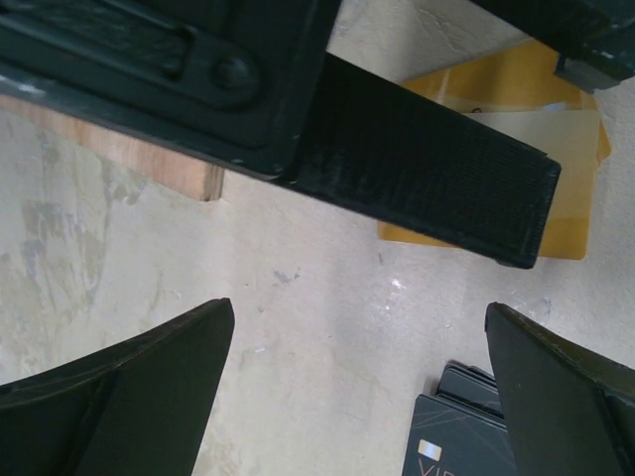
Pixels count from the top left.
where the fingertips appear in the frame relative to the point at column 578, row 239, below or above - Below
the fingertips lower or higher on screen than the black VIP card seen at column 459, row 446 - Higher
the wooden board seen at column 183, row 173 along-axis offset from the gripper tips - 10 centimetres
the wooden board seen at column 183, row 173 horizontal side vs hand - Left
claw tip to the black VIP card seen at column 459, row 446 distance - 10 centimetres
